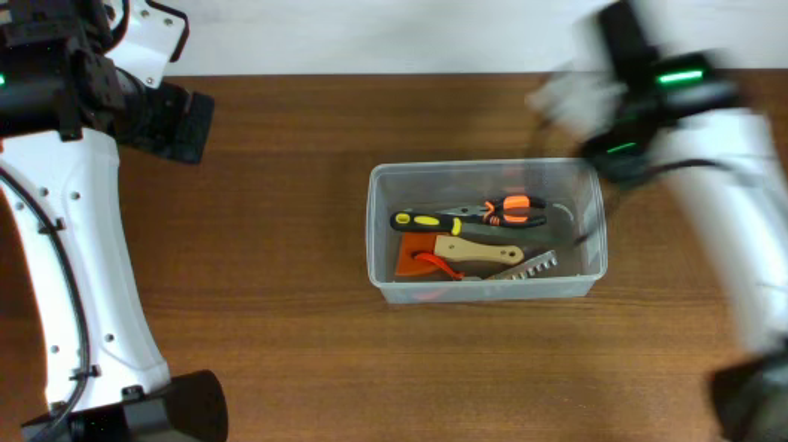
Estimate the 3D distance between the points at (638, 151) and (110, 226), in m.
0.462
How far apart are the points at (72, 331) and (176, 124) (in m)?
0.249
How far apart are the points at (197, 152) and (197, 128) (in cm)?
2.2
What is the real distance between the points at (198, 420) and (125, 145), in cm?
27.5
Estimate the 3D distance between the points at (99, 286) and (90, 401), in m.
0.073
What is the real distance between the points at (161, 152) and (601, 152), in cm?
42.5
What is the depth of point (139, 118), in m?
0.574
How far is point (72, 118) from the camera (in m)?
0.427
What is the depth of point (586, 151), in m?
0.709
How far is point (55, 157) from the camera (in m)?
0.427
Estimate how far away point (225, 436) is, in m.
0.536
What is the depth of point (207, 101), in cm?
64.1
